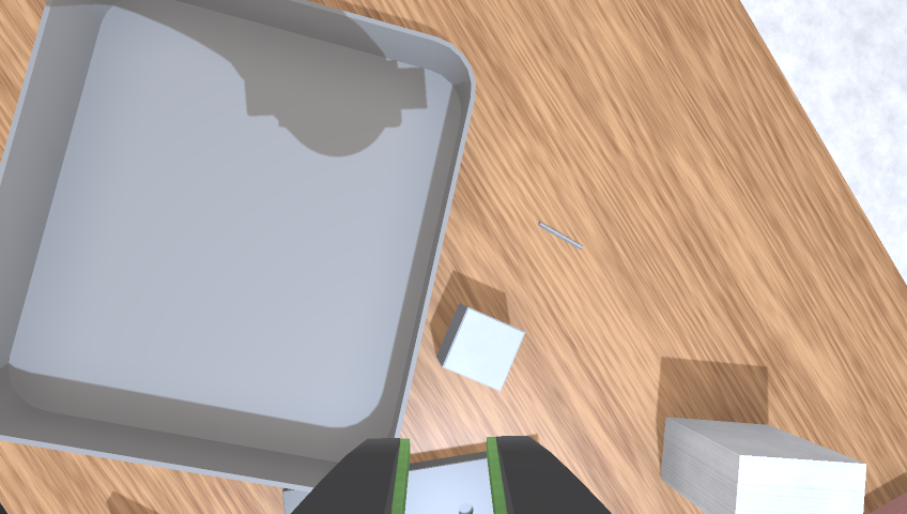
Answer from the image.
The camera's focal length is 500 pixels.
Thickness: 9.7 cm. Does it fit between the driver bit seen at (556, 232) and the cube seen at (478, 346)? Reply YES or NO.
NO
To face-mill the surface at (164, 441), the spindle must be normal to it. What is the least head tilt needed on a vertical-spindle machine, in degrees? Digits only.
90
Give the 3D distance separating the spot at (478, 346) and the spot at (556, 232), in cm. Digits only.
10.0
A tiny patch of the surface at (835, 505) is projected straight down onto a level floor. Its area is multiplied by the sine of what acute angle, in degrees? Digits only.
90
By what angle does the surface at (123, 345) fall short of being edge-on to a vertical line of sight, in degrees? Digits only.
90
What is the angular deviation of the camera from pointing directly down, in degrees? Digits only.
8
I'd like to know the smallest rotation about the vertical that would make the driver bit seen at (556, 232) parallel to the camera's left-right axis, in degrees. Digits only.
29
